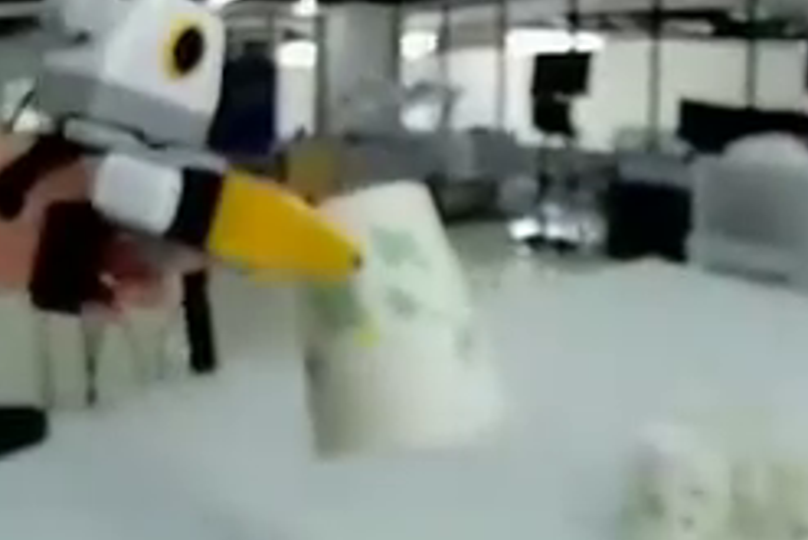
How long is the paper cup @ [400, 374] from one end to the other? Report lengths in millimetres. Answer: ~87 mm.
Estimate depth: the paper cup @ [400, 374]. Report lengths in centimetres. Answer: ~23 cm.
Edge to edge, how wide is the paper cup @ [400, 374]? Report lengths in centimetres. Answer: ~6 cm.
